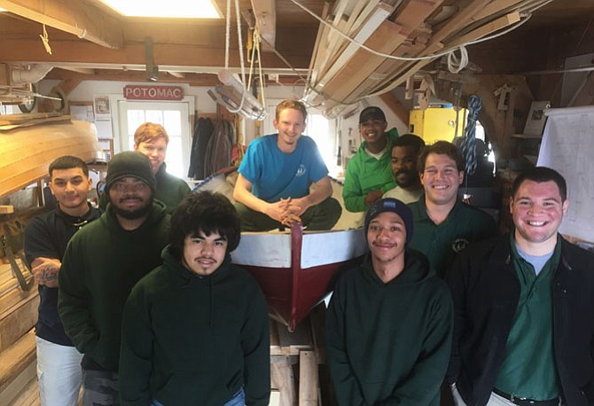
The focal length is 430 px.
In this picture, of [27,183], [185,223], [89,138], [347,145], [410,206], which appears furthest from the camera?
[347,145]

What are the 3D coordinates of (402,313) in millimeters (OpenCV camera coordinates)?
(317, 333, 1297)

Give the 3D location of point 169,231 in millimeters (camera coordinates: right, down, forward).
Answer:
(-378, 86, 1276)

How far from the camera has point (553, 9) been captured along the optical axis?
6.84ft

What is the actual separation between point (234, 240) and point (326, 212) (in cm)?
112

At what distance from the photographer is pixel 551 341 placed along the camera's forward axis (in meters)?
1.26

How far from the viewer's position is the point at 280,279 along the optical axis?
156 centimetres

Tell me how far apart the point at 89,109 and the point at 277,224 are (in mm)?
5035

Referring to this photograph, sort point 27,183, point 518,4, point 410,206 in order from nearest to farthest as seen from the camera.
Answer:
point 518,4
point 410,206
point 27,183

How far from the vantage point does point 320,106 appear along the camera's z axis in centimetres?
307

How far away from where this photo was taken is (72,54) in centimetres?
248

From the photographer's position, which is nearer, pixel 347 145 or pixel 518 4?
pixel 518 4

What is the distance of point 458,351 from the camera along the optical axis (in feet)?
4.66

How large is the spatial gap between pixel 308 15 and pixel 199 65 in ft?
2.22

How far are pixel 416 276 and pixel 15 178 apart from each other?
2.09 meters

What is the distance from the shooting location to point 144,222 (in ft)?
4.63

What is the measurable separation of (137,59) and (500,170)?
2364 mm

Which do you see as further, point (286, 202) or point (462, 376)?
point (286, 202)

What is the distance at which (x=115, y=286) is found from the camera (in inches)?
52.9

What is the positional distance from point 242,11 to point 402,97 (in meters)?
4.16

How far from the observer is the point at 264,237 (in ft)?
4.98

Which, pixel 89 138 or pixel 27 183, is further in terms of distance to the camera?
pixel 89 138

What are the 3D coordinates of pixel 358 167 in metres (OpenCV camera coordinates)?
(0.33, -0.19, 2.29)
